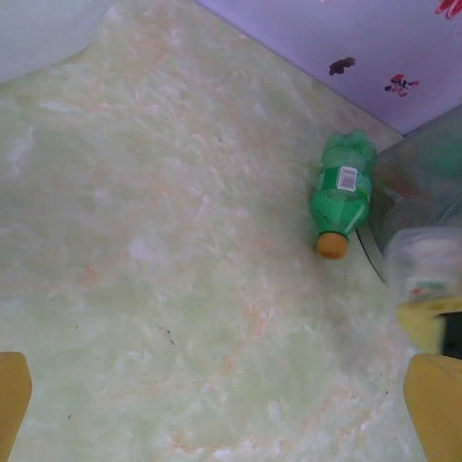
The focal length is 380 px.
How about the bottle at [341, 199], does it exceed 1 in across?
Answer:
yes
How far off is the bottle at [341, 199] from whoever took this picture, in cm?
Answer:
around 38.9 cm
